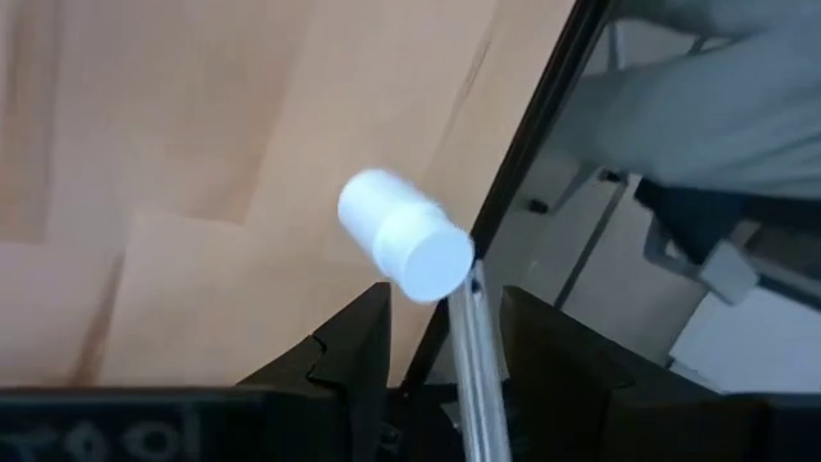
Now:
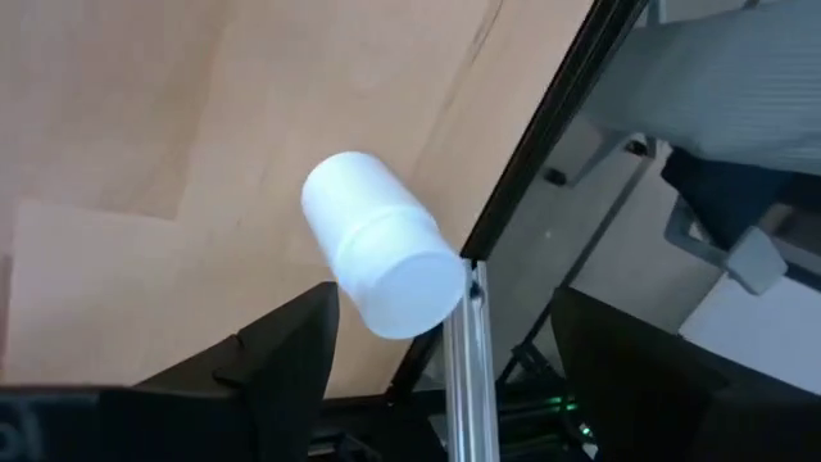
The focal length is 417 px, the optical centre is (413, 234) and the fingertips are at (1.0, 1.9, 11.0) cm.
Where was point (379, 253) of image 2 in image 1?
[407, 235]
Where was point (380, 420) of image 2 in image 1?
[400, 406]
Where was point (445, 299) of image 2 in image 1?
[456, 272]
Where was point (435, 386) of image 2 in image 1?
[444, 380]
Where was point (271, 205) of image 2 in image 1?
[314, 215]
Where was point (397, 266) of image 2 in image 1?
[421, 243]
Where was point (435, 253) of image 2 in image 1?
[446, 232]
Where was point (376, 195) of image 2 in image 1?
[400, 197]
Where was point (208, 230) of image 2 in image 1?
[269, 235]
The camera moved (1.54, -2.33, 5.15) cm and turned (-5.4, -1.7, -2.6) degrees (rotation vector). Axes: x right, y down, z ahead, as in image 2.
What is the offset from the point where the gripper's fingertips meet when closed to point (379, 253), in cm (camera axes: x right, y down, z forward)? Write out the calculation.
In image 1: (407, 235)
Lens distortion: small
With the camera's turn undone = (407, 235) rotated by (5.4, 1.7, 2.6) degrees = (420, 196)
Shift in y = 196 - 253 = -57 px
Pixels from centre = 196 - 234 = -38 px
Depth = (focal length × move down - pixels from centre × move ahead) / shift = (417 × (-2.33) - (-38) × 5.15) / (-57) = (-971.61 - (-195.7)) / (-57) = -775.91 / (-57) = 13.6 cm
Right of the camera = (x - centre x) × depth / focal length = (379 - 413) × 13.6 / 417 = -1.1 cm
Down from the camera = (y - centre y) × depth / focal length = (253 - 234) × 13.6 / 417 = 0.6 cm
Offset = (right, down, depth) - fingertips = (-1.1, 0.6, 13.6) - (1.0, 1.9, 11.0) = (-2.1, -1.3, 2.6) cm
Would closing now pinch that exact spot? no
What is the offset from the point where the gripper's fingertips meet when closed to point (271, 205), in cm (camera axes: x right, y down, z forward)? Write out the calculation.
In image 1: (314, 215)
Lens distortion: small
With the camera's turn undone = (314, 215) rotated by (5.4, 1.7, 2.6) degrees = (328, 171)
Shift in x = 328 - 271 = 57 px
Pixels from centre = 328 - 413 = -85 px
Depth = (focal length × move right - pixels from centre × move ahead) / shift = (417 × 1.54 - (-85) × 5.15) / 57 = (642.18 - (-437.75)) / 57 = 1079.93 / 57 = 18.9 cm
Right of the camera = (x - centre x) × depth / focal length = (271 - 413) × 18.9 / 417 = -6.4 cm
Down from the camera = (y - centre y) × depth / focal length = (205 - 234) × 18.9 / 417 = -1.3 cm
Offset = (right, down, depth) - fingertips = (-6.4, -1.3, 18.9) - (1.0, 1.9, 11.0) = (-7.4, -3.2, 7.9) cm
Would closing now pinch that exact spot? no
